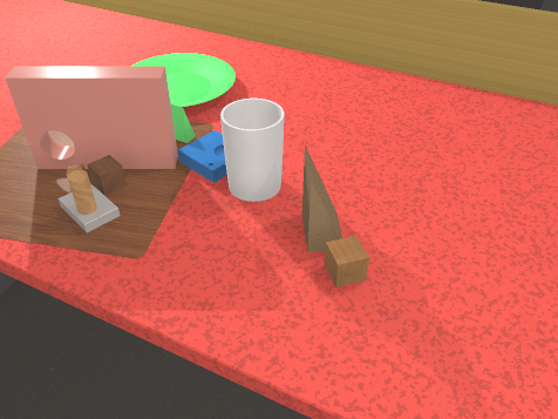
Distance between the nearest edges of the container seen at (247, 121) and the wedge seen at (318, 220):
0.05 metres
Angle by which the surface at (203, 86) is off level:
1°
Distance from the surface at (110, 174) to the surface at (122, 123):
0.08 metres
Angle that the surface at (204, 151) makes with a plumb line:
90°
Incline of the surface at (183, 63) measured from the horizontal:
25°
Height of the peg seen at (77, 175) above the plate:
0.06 metres
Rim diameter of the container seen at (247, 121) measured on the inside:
0.08 metres
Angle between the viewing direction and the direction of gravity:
50°
